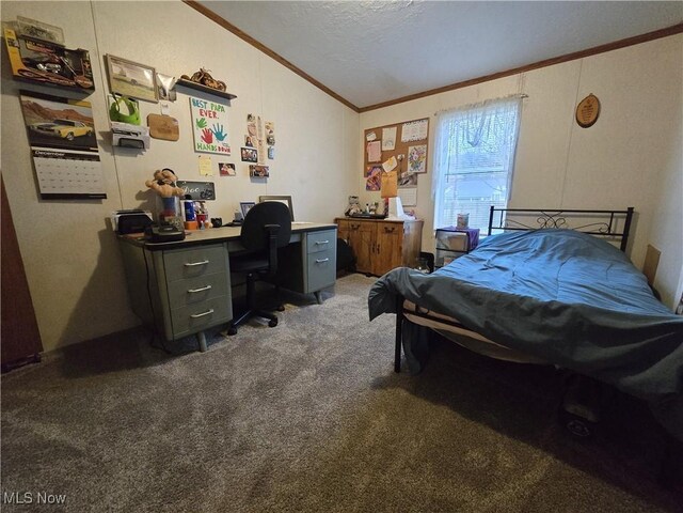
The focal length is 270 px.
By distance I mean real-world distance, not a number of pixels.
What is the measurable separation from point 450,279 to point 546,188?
88.7 inches

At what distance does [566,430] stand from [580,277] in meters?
0.91

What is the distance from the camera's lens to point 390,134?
3.70m

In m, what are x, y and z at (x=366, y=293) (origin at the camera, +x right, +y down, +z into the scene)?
(0.28, 0.41, 2.98)

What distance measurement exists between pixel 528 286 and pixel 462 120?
2.45 m

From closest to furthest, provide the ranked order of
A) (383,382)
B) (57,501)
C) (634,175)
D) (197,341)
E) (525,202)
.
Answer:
1. (57,501)
2. (383,382)
3. (197,341)
4. (634,175)
5. (525,202)

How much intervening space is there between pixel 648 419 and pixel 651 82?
259cm

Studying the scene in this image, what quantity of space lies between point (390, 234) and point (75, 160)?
9.28ft

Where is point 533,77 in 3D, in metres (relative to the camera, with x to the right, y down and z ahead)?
(1.89, -1.77, 2.66)

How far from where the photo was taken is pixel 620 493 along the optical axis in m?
0.93

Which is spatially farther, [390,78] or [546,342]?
[390,78]

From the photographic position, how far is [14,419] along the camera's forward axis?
1.26 m

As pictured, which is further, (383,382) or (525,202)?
(525,202)

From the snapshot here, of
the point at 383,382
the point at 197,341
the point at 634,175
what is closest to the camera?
the point at 383,382

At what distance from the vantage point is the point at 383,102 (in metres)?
3.67

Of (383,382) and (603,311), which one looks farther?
(383,382)

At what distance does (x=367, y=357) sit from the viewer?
1761 millimetres

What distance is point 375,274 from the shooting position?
11.7ft

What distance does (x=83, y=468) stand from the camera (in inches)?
40.7

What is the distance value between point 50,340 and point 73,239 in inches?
27.0

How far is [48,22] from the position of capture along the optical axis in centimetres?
163

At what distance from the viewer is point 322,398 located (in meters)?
1.40

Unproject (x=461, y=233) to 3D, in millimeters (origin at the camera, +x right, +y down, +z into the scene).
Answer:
(1337, -255, 2996)
